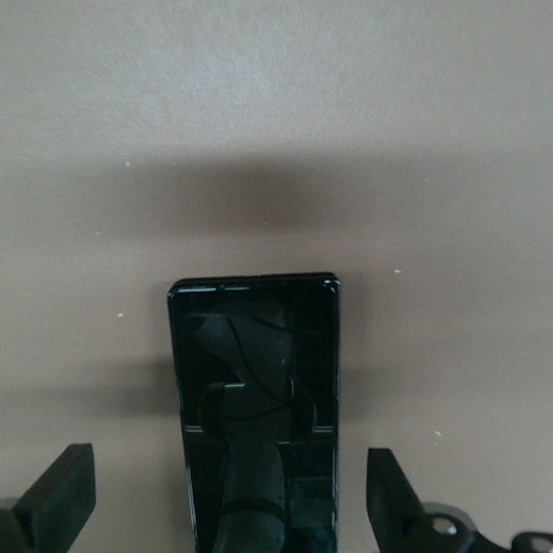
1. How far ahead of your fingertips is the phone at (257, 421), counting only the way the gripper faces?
around 4.2 centimeters
